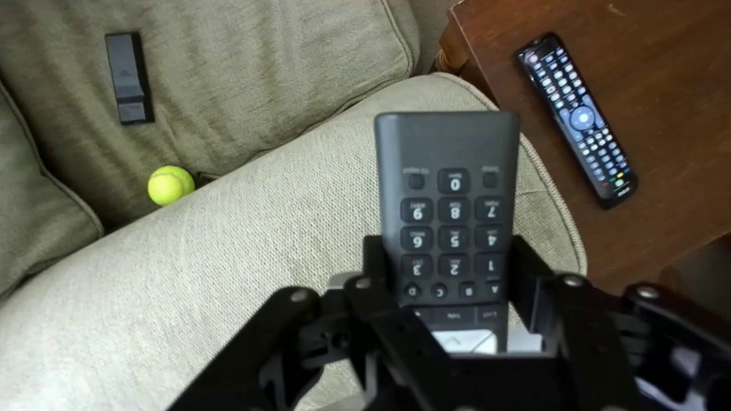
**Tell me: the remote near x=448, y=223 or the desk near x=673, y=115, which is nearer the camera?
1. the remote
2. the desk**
1.

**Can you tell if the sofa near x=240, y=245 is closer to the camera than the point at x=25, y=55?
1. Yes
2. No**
1.

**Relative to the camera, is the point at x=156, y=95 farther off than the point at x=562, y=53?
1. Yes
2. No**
1.

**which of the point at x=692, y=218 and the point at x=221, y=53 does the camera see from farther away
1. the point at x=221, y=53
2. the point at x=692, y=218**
1.

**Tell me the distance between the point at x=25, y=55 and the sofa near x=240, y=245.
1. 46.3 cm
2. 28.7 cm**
1.

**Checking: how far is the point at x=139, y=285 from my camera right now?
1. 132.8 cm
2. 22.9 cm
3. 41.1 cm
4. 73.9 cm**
3.

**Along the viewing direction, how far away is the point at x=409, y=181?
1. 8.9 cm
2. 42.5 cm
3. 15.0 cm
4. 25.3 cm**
3.

